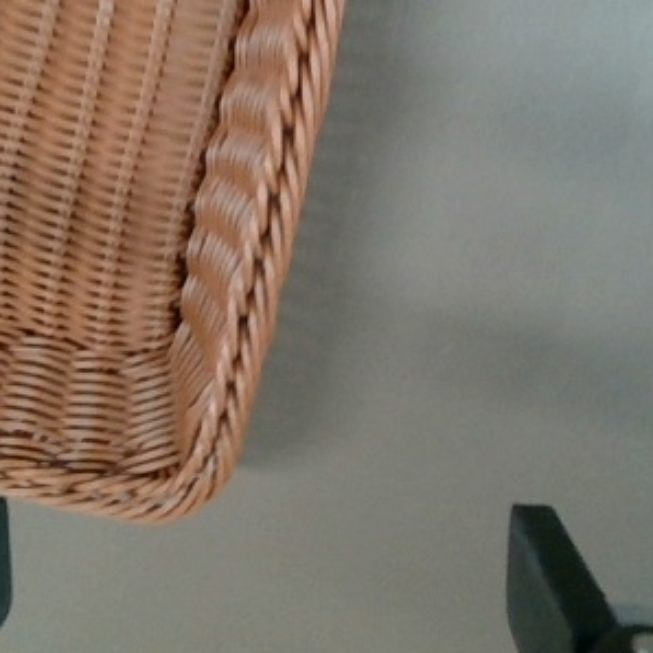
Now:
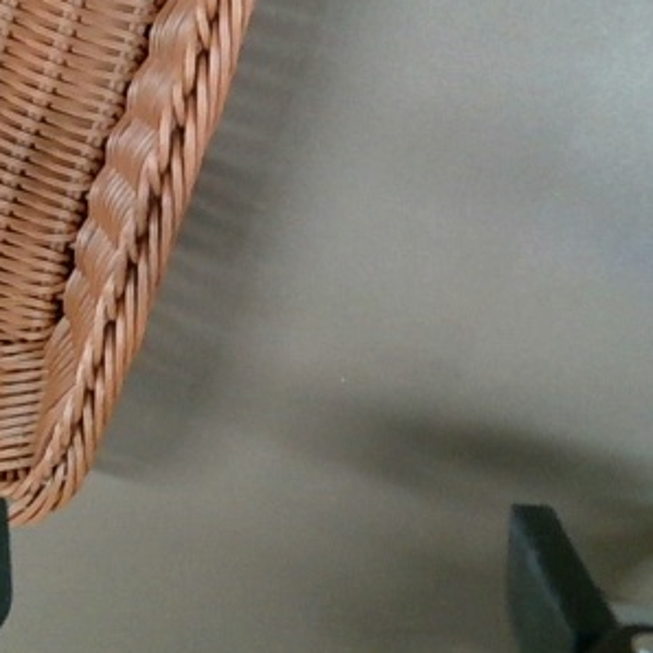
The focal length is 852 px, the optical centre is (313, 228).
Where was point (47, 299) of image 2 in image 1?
[164, 307]
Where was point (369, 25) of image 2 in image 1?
[435, 11]
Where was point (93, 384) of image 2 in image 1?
[233, 377]
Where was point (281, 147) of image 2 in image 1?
[366, 137]
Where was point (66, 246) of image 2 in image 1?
[178, 256]
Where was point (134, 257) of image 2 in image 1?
[260, 254]
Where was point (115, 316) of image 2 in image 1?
[246, 311]
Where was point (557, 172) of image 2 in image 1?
[629, 124]
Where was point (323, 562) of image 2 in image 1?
[449, 522]
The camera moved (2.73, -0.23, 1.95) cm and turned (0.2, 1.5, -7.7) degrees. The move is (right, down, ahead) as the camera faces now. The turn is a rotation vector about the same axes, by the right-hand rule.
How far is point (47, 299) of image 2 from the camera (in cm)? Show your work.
In image 1: (164, 307)
Lens distortion: small
Corrected for the turn = (164, 307) rotated by (-0.2, -1.5, 7.7) degrees = (131, 288)
Parallax in x = 131 - 47 = 84 px
Pixels from centre = 131 - 313 = -182 px
Depth = (focal length * move right - pixels from centre * move ahead) / parallax = (852 * 2.73 - (-182) * 1.95) / 84 = (2325.96 - (-354.9)) / 84 = 2680.86 / 84 = 31.9 cm
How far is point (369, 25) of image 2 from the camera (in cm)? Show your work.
In image 1: (435, 11)
Lens distortion: small
Corrected for the turn = (435, 11) rotated by (-0.2, -1.5, 7.7) degrees = (440, 32)
Parallax in x = 440 - 369 = 71 px
Pixels from centre = 440 - 313 = 127 px
Depth = (focal length * move right - pixels from centre * move ahead) / parallax = (852 * 2.73 - 127 * 1.95) / 71 = (2325.96 - 247.65) / 71 = 2078.31 / 71 = 29.3 cm
